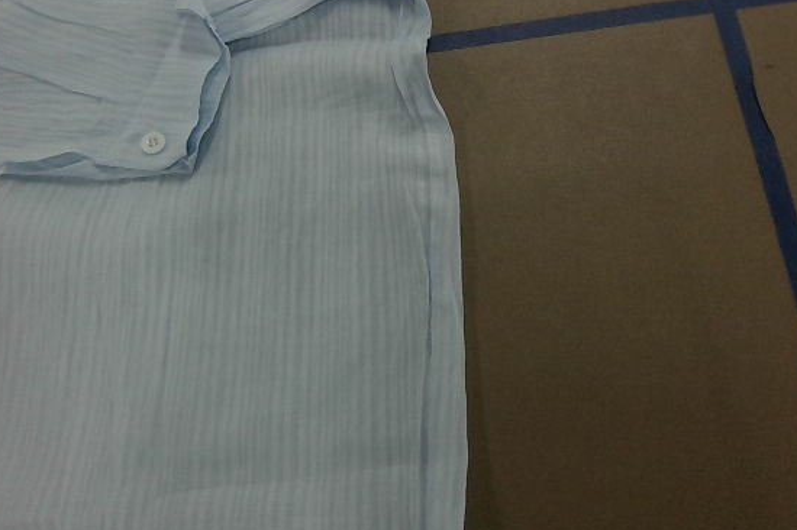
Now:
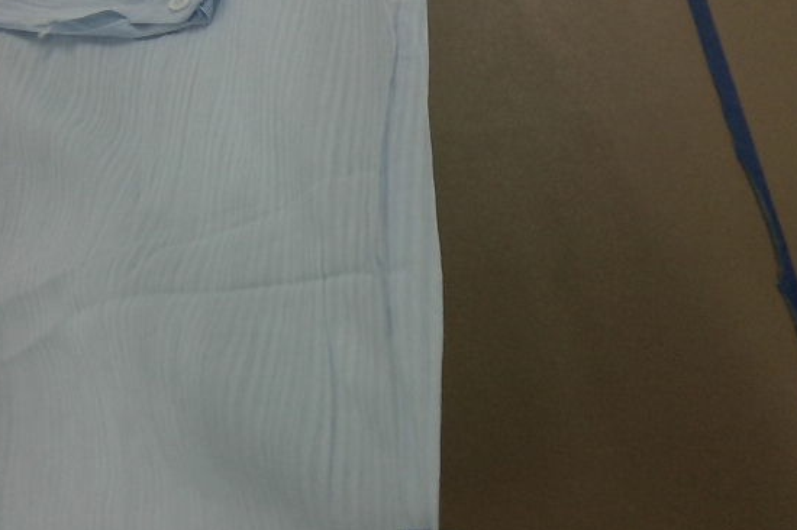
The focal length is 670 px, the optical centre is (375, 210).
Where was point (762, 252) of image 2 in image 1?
out of view
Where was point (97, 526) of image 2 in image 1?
out of view
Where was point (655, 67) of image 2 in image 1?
[723, 280]
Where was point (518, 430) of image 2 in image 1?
out of view
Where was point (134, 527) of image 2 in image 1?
out of view
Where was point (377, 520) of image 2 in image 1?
out of view
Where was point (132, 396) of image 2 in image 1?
out of view
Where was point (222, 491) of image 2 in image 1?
out of view
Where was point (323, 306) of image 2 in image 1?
out of view
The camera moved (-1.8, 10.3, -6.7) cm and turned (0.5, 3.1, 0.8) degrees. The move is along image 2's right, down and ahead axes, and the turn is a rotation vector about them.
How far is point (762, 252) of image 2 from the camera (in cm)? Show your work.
Match in image 1: out of view, so can't triangulate
Estimated depth ~ 30.5 cm
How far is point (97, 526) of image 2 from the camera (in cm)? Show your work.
Match in image 1: out of view, so can't triangulate
Estimated depth ~ 28.7 cm
